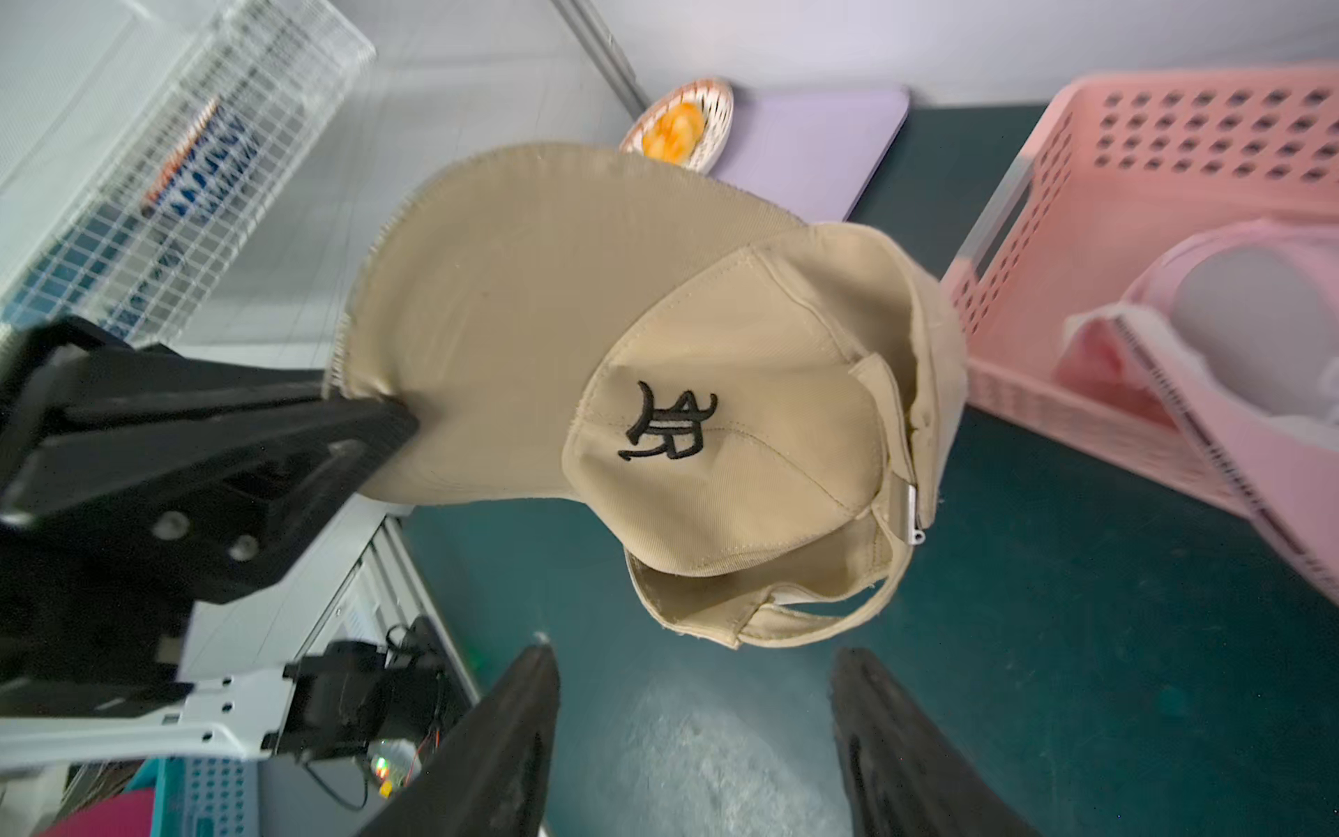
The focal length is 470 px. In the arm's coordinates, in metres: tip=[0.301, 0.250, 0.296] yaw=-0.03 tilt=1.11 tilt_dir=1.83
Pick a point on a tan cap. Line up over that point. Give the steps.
Tan cap: pixel (746, 348)
Where the gripper would land: (903, 717)
Offset right in the image ≈ 0.003 m
Offset up in the image ≈ 0.110 m
Image right, in the arm's axes = (cos(yaw), sin(yaw)) = (cos(-0.03), sin(-0.03)) = (1.000, -0.030)
Image up, in the arm's axes = (-sin(yaw), cos(yaw)) = (0.030, 1.000)
Move = offset right × image right + offset up × image up = 0.003 × (1.000, -0.030) + 0.110 × (0.030, 1.000) = (0.006, 0.110) m
Target = tip + move = (0.301, 0.250) + (0.006, 0.110) = (0.307, 0.360) m
Length of the move = √(0.006² + 0.110²) = 0.110 m
Already lined up (within 0.02 m)? 0.110 ≥ 0.02, so no
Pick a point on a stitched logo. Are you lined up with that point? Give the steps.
Stitched logo: pixel (670, 432)
Where the gripper would land: (903, 717)
Offset right in the image ≈ -0.038 m
Offset up in the image ≈ 0.091 m
Image right, in the arm's axes = (cos(yaw), sin(yaw)) = (cos(-0.03), sin(-0.03)) = (1.000, -0.030)
Image up, in the arm's axes = (-sin(yaw), cos(yaw)) = (0.030, 1.000)
Move = offset right × image right + offset up × image up = -0.038 × (1.000, -0.030) + 0.091 × (0.030, 1.000) = (-0.035, 0.092) m
Target = tip + move = (0.301, 0.250) + (-0.035, 0.092) = (0.266, 0.342) m
Length of the move = √((-0.035)² + 0.092²) = 0.098 m
Lined up (within 0.02 m)? 0.098 ≥ 0.02, so no
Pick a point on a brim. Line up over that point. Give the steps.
Brim: pixel (507, 304)
Where the gripper would land: (903, 717)
Offset right in the image ≈ -0.053 m
Offset up in the image ≈ 0.100 m
Image right, in the arm's axes = (cos(yaw), sin(yaw)) = (cos(-0.03), sin(-0.03)) = (1.000, -0.030)
Image up, in the arm's axes = (-sin(yaw), cos(yaw)) = (0.030, 1.000)
Move = offset right × image right + offset up × image up = -0.053 × (1.000, -0.030) + 0.100 × (0.030, 1.000) = (-0.050, 0.102) m
Target = tip + move = (0.301, 0.250) + (-0.050, 0.102) = (0.251, 0.352) m
Length of the move = √((-0.050)² + 0.102²) = 0.114 m
Already lined up (within 0.02 m)? 0.114 ≥ 0.02, so no
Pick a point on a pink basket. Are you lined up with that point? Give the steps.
Pink basket: pixel (1160, 145)
Where the gripper would land: (903, 717)
Offset right in the image ≈ 0.243 m
Offset up in the image ≈ 0.306 m
Image right, in the arm's axes = (cos(yaw), sin(yaw)) = (cos(-0.03), sin(-0.03)) = (1.000, -0.030)
Image up, in the arm's axes = (-sin(yaw), cos(yaw)) = (0.030, 1.000)
Move = offset right × image right + offset up × image up = 0.243 × (1.000, -0.030) + 0.306 × (0.030, 1.000) = (0.252, 0.299) m
Target = tip + move = (0.301, 0.250) + (0.252, 0.299) = (0.553, 0.549) m
Length of the move = √(0.252² + 0.299²) = 0.391 m
Lined up (within 0.02 m)? 0.391 ≥ 0.02, so no
